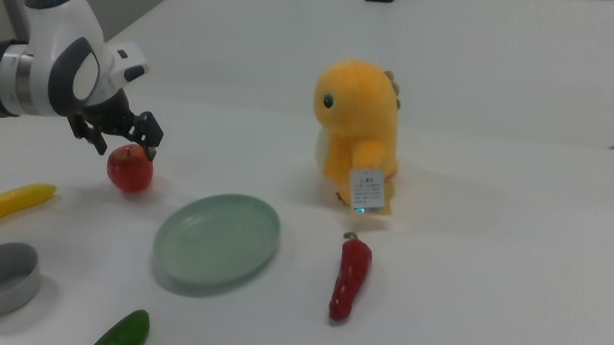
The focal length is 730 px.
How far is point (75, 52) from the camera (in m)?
0.97
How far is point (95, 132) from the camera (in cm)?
119.5
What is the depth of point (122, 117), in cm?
114.8
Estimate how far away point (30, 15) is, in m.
0.97
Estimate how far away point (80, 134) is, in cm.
121.9
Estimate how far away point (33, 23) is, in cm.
96.7
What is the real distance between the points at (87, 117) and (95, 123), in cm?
1.6
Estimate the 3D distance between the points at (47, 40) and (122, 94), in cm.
19.7
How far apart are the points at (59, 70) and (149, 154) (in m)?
0.30
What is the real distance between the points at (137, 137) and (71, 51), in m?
0.25
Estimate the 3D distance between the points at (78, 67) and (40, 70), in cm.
4.9
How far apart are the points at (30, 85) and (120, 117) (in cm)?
21.5
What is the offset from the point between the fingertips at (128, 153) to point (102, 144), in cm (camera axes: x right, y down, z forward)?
-4.4, -1.4, 0.2
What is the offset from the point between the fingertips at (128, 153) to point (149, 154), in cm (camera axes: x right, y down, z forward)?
4.2, 0.2, -3.0
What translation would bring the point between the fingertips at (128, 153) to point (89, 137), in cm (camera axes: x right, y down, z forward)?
-5.8, -2.6, -3.2
